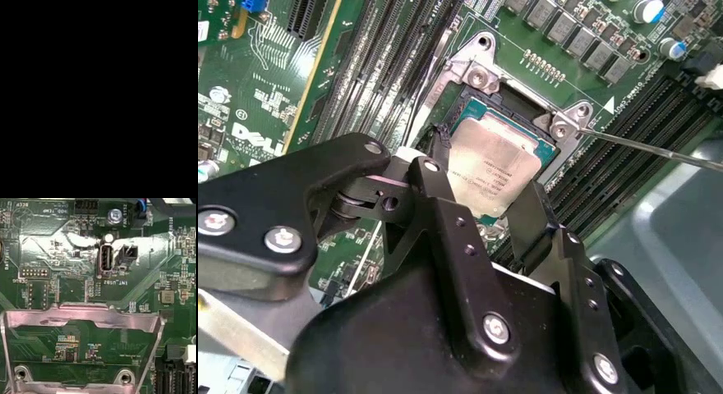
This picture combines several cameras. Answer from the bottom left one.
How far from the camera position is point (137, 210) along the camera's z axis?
0.175m

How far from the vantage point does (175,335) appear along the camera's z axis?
18.2cm

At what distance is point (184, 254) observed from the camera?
18.9cm

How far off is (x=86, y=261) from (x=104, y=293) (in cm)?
2.0

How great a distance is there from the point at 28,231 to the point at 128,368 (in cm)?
9.2

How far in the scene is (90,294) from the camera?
179 millimetres

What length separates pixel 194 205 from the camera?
184mm

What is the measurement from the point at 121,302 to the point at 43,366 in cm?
5.5

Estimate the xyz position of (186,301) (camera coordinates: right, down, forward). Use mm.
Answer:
(47, 3, 185)

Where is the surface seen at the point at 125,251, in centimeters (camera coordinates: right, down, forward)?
(1.4, -2.3, 17.9)

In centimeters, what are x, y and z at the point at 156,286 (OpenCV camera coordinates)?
(3.1, -0.5, 18.5)

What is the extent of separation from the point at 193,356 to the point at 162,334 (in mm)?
24

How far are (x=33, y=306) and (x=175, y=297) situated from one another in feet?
0.254

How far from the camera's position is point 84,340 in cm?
17.5

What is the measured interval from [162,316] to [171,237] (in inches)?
1.73

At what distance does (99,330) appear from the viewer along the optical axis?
17.7 cm

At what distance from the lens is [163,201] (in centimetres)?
16.6

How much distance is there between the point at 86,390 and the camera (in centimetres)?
16.6

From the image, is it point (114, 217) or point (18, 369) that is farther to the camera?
point (114, 217)
